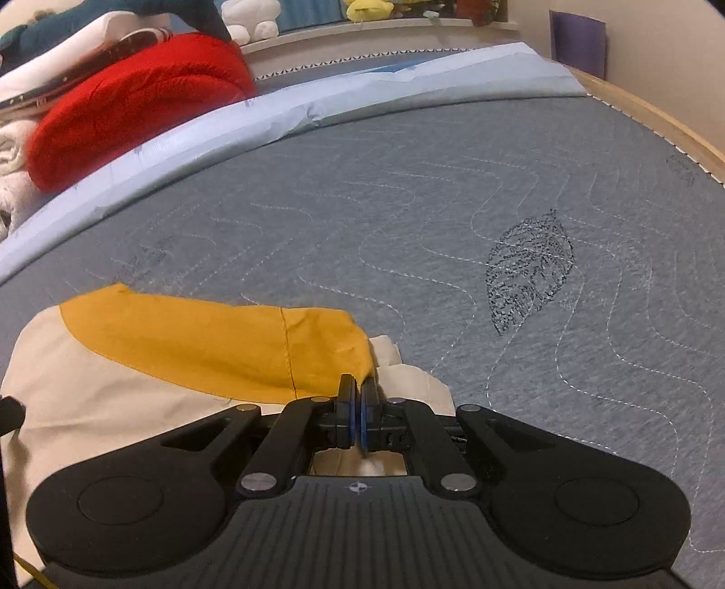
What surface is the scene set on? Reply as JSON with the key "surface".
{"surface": "grey padded fabric with wavy stitching and a leaf design"}
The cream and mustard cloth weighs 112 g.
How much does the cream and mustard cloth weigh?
The cream and mustard cloth weighs 112 g.
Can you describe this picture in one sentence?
A black gripper is holding a cream and mustard-yellow cloth over a grey stitched surface, with a red cushion-like item, other folded fabrics and some soft toys in the background.
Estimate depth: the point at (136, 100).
50.2 centimetres
